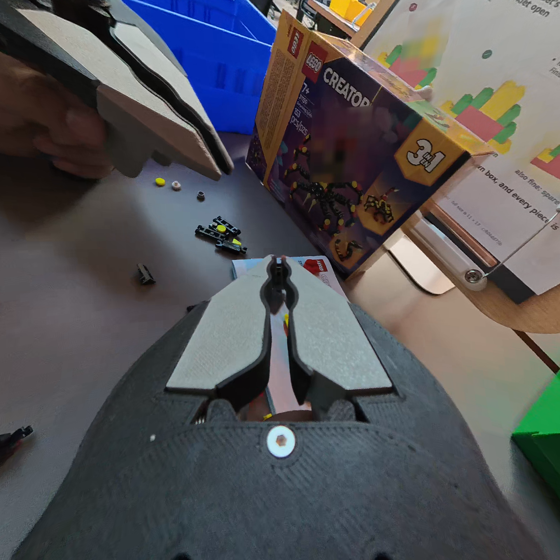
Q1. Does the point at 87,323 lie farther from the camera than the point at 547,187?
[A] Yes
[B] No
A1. B

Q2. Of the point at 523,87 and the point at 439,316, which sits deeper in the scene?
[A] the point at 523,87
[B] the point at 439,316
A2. B

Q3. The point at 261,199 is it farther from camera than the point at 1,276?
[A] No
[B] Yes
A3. B

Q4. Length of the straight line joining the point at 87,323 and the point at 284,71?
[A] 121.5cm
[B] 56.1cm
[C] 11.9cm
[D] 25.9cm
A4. D

